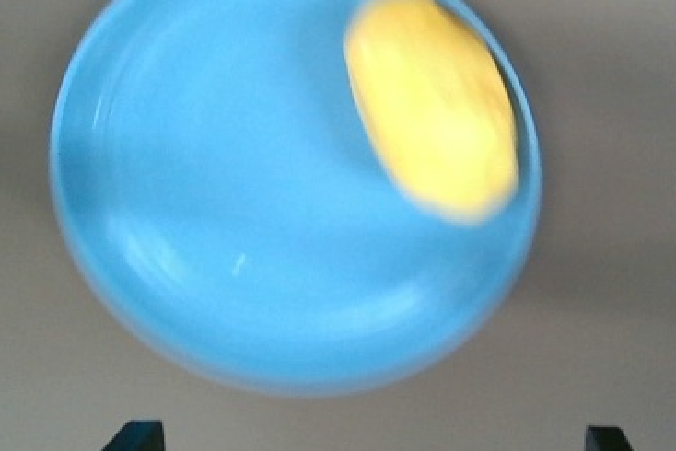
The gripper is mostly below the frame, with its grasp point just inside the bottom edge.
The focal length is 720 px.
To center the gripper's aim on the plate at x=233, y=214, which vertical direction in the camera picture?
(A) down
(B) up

(B) up

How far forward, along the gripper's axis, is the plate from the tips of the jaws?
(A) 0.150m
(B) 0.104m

(A) 0.150m

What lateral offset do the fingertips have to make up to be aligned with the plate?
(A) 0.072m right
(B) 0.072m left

(B) 0.072m left

